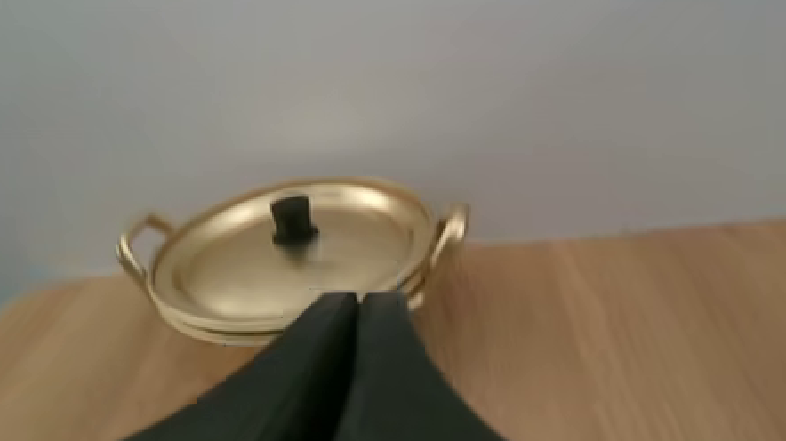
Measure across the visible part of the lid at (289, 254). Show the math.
True span: about 17.2 cm
Opposite edges: (152, 295), (430, 212)
Apparent span = sqrt((430 - 152)^2 + (295 - 212)^2) = 290 px
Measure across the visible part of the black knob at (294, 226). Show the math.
True span: about 3.1 cm
Opposite edges: (291, 196), (297, 245)
Apparent span = sqrt((297 - 291)^2 + (245 - 196)^2) = 49 px
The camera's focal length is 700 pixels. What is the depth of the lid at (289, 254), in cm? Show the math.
Distance = focal length * true span / apparent span = 700 * 17.2 / 290 = 41.5 cm
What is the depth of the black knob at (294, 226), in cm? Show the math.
Distance = focal length * true span / apparent span = 700 * 3.1 / 49 = 44.3 cm
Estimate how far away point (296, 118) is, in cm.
49.2
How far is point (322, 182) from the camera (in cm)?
49.1
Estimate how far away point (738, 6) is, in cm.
45.9
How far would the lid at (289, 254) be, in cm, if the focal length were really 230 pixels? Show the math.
Distance = focal length * true span / apparent span = 230 * 17.2 / 290 = 13.6 cm
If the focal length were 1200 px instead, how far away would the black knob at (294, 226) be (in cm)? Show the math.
Distance = focal length * true span / apparent span = 1200 * 3.1 / 49 = 75.9 cm
